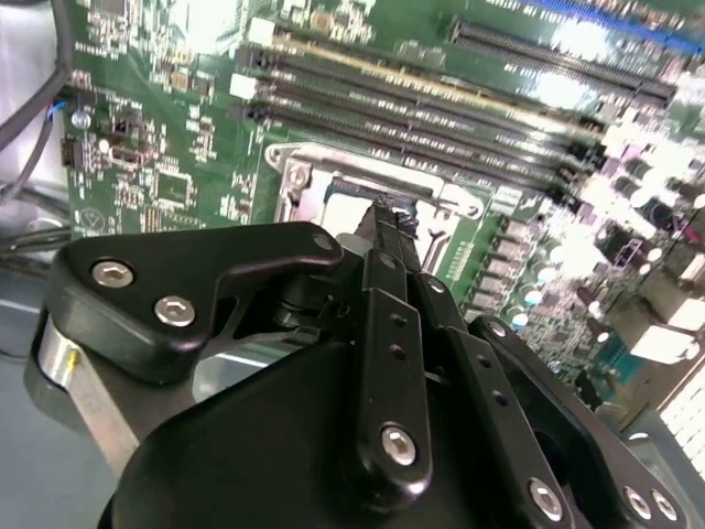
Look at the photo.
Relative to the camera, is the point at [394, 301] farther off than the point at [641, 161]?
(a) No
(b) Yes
a
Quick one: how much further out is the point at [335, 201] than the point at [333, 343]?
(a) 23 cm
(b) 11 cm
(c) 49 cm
b
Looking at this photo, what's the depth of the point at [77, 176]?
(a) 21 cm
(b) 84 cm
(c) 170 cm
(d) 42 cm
a
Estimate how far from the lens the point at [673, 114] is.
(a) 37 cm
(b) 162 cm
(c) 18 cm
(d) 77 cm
c
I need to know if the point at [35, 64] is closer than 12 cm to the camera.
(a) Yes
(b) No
b
